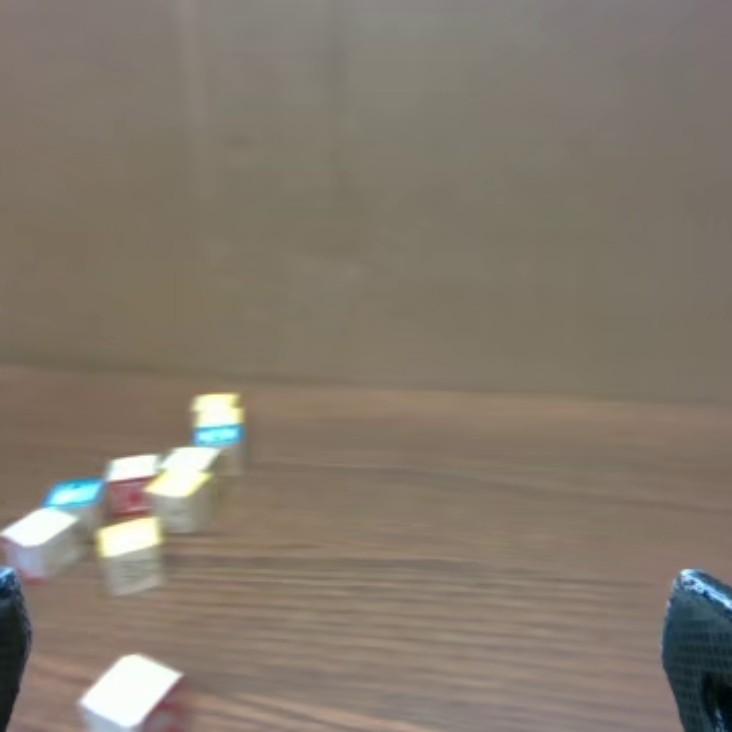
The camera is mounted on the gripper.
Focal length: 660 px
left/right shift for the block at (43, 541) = 7in to the left
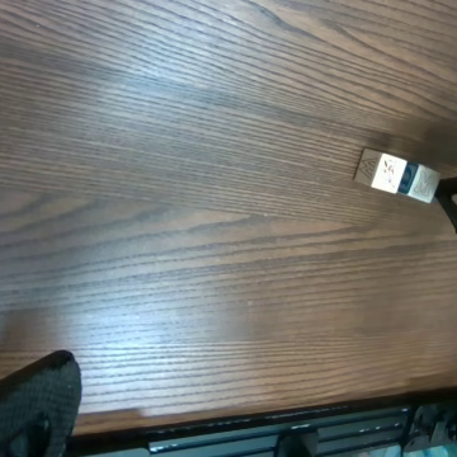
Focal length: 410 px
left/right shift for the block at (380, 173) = 3in to the right
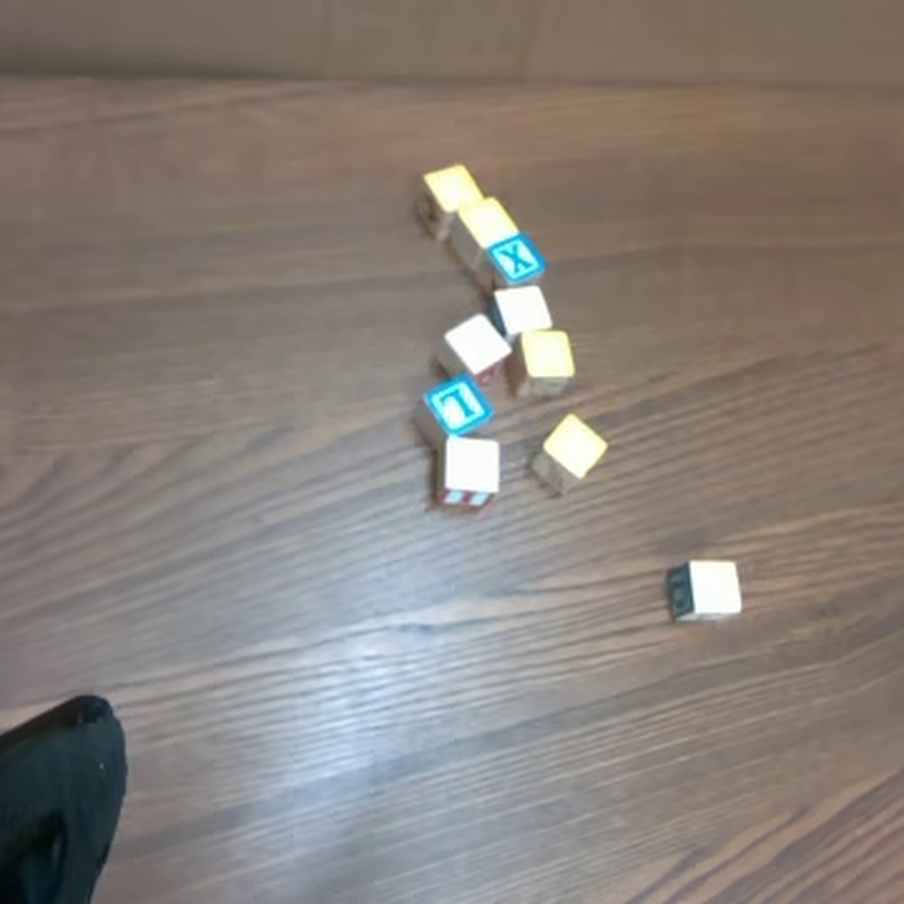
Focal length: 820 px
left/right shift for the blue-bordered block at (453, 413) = 2in to the left
